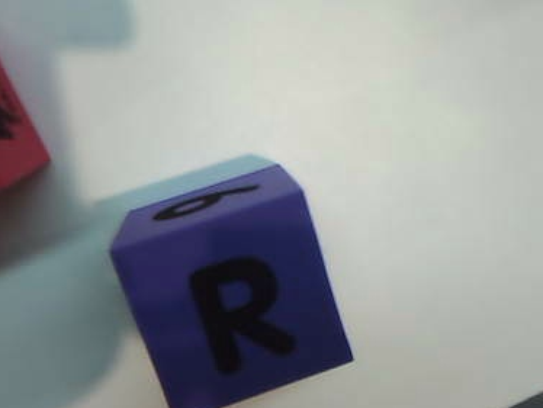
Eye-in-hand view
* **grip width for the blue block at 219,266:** 49mm
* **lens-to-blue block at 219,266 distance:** 167mm
